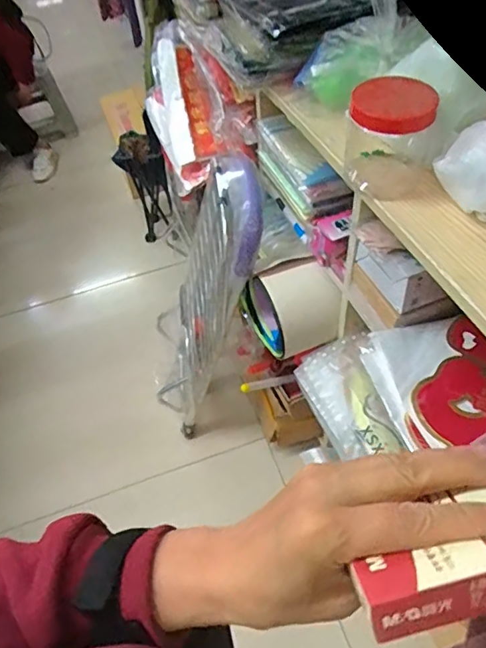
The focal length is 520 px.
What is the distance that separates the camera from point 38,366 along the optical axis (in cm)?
175.6

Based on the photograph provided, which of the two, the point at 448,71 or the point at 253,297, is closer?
the point at 448,71

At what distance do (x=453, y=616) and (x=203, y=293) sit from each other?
950 mm

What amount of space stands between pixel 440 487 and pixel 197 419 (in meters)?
1.356

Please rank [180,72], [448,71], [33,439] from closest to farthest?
[448,71]
[180,72]
[33,439]

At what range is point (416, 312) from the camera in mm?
813

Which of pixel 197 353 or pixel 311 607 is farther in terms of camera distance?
pixel 197 353

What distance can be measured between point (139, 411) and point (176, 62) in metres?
1.017

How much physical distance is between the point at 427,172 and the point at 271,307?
0.449 m

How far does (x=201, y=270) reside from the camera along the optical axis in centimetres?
113.5

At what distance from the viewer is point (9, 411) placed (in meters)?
1.716

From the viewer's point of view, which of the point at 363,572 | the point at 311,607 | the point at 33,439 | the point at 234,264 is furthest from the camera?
the point at 33,439

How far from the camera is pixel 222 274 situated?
1.055 m

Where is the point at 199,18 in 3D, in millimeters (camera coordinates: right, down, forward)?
(-87, -609, 1020)

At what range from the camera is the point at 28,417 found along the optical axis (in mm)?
1702

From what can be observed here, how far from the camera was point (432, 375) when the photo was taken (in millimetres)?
752

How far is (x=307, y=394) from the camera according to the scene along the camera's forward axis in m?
0.982

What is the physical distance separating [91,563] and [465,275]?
1.638ft

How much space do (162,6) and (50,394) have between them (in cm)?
128.0

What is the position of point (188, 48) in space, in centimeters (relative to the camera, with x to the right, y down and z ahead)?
(-13.0, -65.2, 121.3)

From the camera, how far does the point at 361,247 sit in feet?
2.734

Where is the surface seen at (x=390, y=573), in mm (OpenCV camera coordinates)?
(64, 108, 226)
